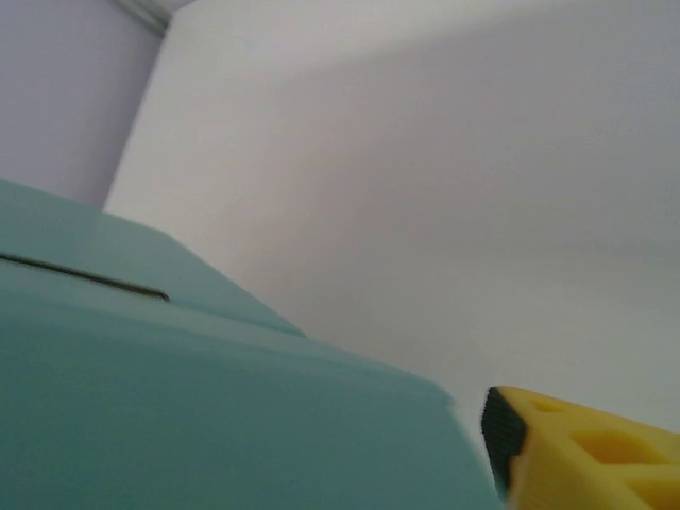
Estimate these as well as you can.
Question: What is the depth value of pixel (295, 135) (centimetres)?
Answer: 41.3

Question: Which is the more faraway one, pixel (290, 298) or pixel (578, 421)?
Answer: pixel (290, 298)

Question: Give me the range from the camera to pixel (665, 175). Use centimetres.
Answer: 21.8

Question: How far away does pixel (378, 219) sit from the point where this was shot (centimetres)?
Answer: 32.3

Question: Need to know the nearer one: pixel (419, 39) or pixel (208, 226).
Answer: pixel (419, 39)

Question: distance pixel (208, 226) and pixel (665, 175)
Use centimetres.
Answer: 40.0

